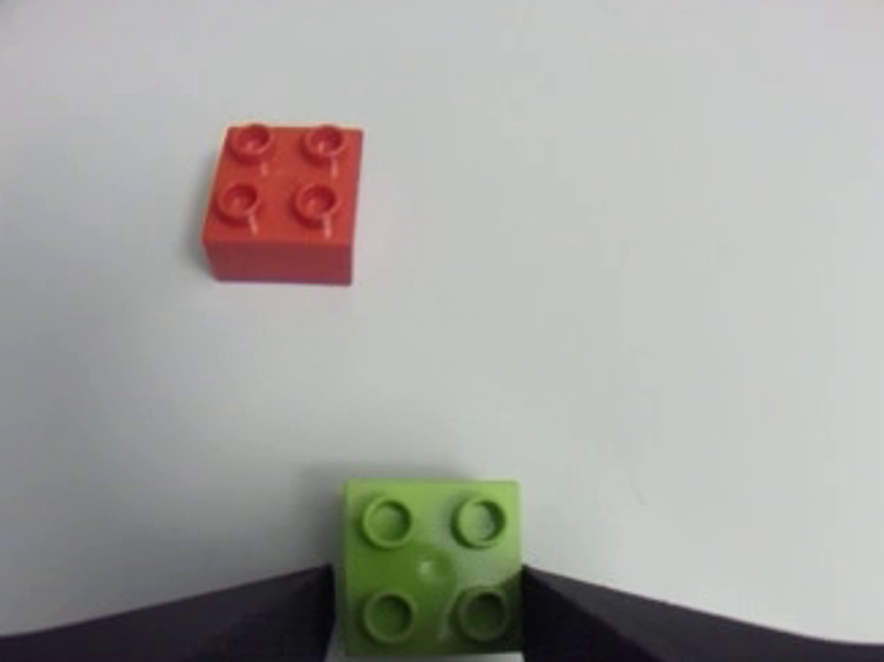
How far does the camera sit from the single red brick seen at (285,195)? 12cm
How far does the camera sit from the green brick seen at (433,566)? 10cm
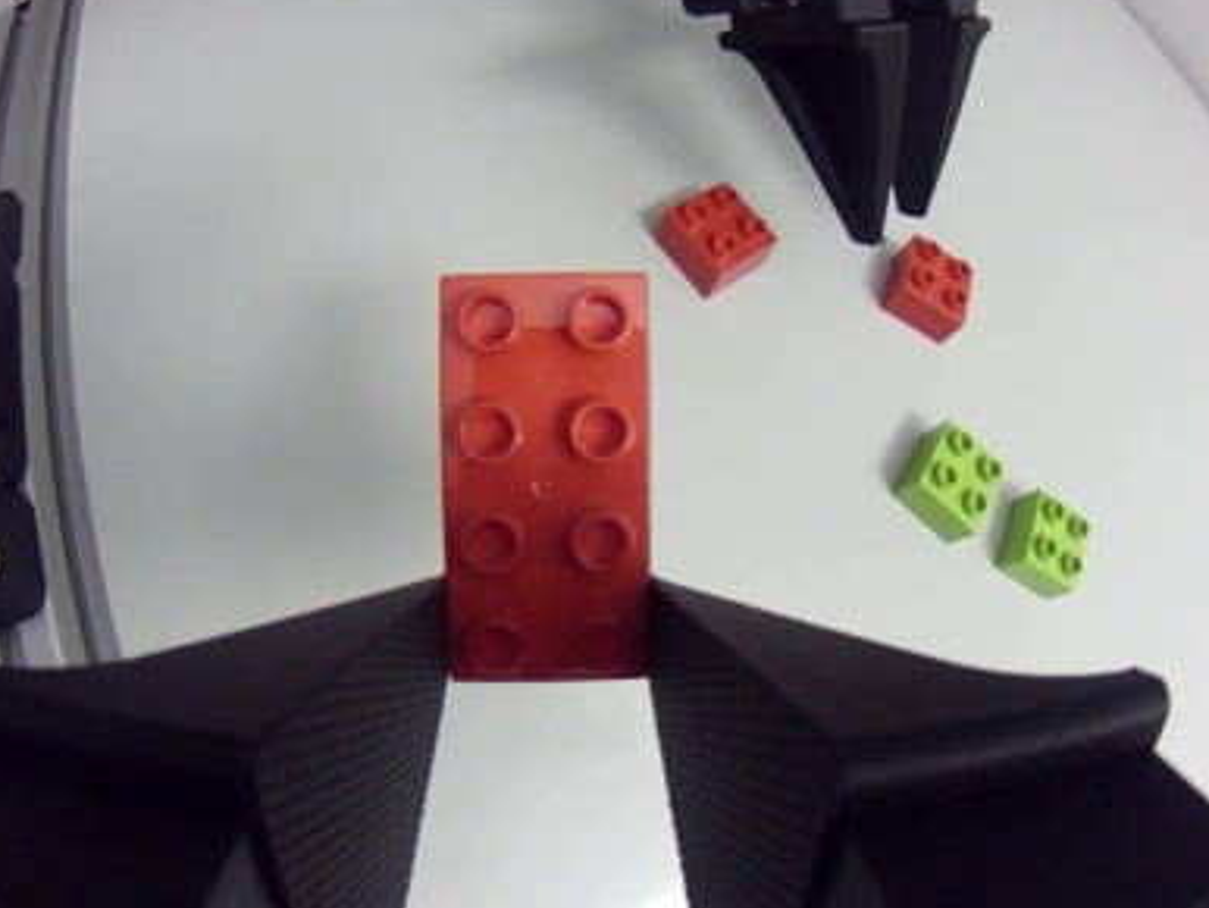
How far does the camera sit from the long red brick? 11cm
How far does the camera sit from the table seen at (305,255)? 25cm
